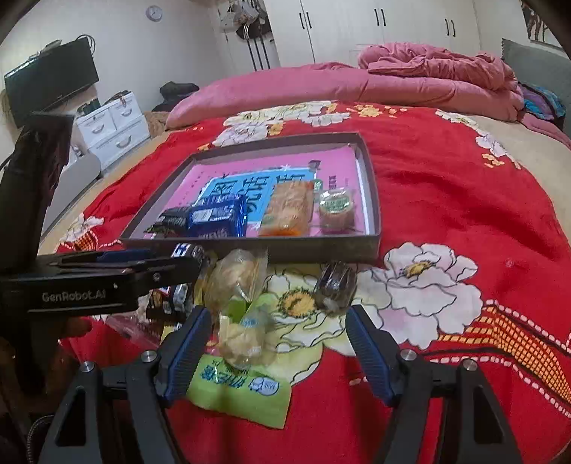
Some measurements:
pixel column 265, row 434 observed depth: 102 mm
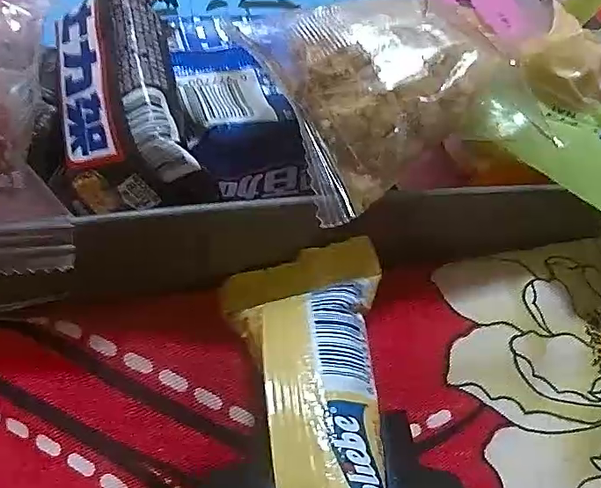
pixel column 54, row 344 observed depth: 117 mm
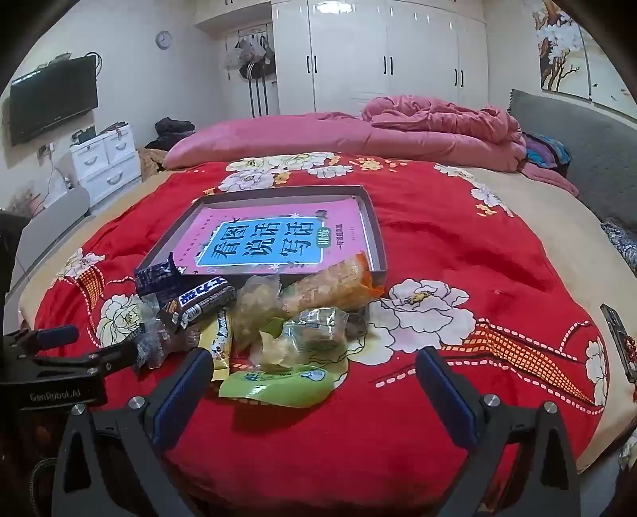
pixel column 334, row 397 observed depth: 165 mm
